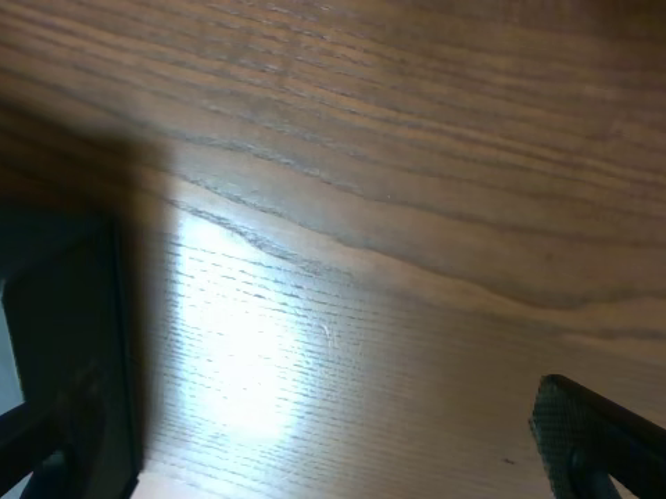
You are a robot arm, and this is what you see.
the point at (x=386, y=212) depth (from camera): 221 millimetres
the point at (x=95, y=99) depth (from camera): 208 millimetres
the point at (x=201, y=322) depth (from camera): 249 millimetres
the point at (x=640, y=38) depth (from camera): 189 millimetres
